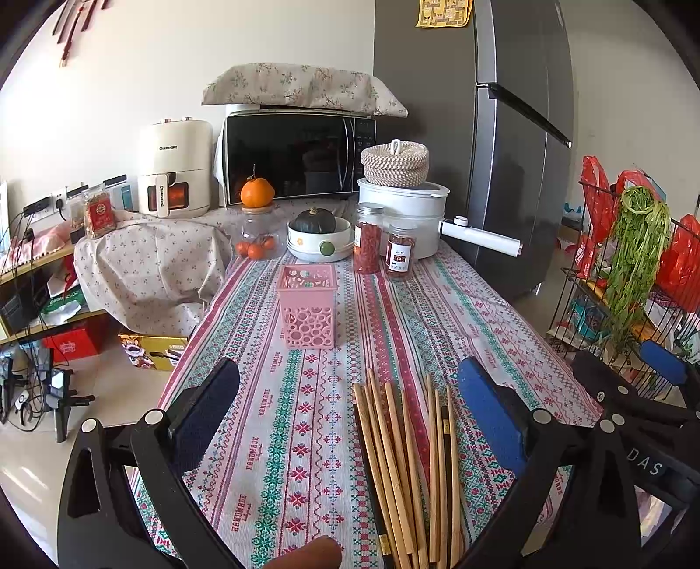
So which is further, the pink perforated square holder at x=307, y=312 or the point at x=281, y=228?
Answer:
The farther one is the point at x=281, y=228.
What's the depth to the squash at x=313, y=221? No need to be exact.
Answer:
Depth: 63 cm.
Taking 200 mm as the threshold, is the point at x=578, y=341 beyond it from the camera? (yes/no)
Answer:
Yes
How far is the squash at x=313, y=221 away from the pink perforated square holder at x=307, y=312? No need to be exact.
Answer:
About 33 cm apart.
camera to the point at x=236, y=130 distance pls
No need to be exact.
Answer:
I'd say 58 cm.
